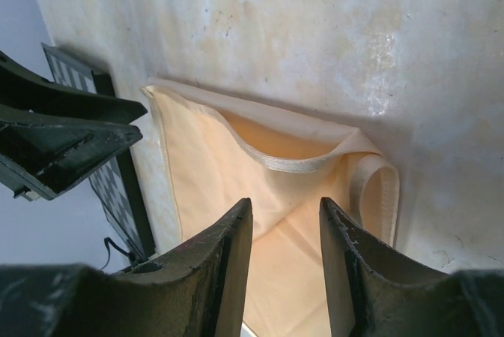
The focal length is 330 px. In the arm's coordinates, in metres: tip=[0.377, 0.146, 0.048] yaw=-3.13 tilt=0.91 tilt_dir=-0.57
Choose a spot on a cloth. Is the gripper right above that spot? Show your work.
Cloth: at (251, 149)
Going straight down, the gripper lands at: (311, 191)
Gap right in the picture ≈ -0.024 m
Gap up in the picture ≈ 0.020 m
Picture right, in the arm's axes = (cos(yaw), sin(yaw)) = (cos(-3.13), sin(-3.13)) = (-1.000, -0.012)
Picture up, in the arm's axes = (-sin(yaw), cos(yaw)) = (0.012, -1.000)
Move = gap right × picture right + gap up × picture up = -0.024 × (-1.000, -0.012) + 0.020 × (0.012, -1.000) = (0.024, -0.020) m
Goal = tip + move = (0.377, 0.146) + (0.024, -0.020) = (0.401, 0.126) m
Distance to move = √(0.024² + (-0.020)²) = 0.031 m
Lined up (within 0.02 m)? 0.031 ≥ 0.02, so no
